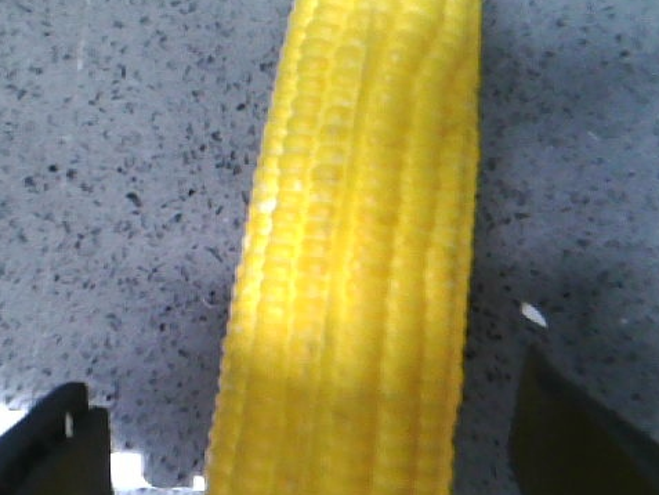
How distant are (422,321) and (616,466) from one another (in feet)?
0.186

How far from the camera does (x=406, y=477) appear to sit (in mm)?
132

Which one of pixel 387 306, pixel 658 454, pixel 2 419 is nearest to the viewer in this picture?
pixel 658 454

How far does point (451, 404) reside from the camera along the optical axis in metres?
0.142

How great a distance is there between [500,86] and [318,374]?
0.324 feet

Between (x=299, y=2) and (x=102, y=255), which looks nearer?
(x=299, y=2)

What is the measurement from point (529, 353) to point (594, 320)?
0.070ft

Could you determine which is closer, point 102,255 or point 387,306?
point 387,306

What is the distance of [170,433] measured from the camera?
172 mm

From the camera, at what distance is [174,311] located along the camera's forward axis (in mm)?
175

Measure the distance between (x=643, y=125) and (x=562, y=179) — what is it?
26 millimetres

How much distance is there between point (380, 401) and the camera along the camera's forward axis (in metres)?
0.132

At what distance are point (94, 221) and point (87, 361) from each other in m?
0.036

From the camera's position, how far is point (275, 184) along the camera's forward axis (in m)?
0.141

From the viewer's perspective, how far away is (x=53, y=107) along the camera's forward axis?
177 mm

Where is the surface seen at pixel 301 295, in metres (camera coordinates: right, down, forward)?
(-0.005, 0.009, 0.134)

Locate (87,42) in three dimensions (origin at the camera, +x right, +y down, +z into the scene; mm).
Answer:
(-65, -55, 179)

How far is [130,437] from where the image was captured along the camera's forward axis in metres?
0.172

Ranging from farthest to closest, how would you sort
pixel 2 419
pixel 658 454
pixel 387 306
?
pixel 2 419 → pixel 387 306 → pixel 658 454

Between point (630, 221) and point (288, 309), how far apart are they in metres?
0.103

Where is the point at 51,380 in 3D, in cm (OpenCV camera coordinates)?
(-7.1, 3.4, 17.2)

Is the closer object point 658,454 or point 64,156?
point 658,454

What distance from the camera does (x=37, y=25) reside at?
17.9 centimetres
